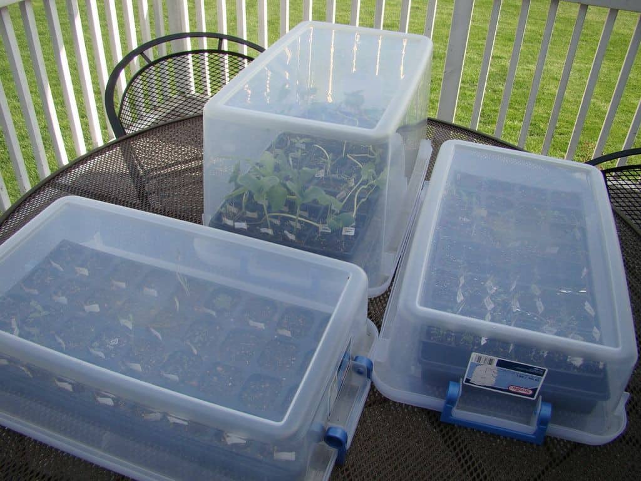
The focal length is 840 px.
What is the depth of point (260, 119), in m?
1.572
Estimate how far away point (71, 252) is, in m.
1.513
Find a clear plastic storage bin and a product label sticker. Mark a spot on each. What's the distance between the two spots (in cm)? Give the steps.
Clear plastic storage bin: at (322, 144), depth ≈ 157.2 cm
Product label sticker: at (504, 376), depth ≈ 134.6 cm
Offset in the image plane ≈ 49.1 cm
Depth offset = 157.2 − 134.6 = 22.6 cm
Straight-line distance = √(offset in the image plane² + depth offset²) = √(49.1² + 22.6²) = 54.1 cm
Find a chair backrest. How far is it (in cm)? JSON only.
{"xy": [172, 78], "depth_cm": 246.4}
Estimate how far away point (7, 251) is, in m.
1.458
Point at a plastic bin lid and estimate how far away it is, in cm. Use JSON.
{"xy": [508, 271], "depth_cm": 149.0}
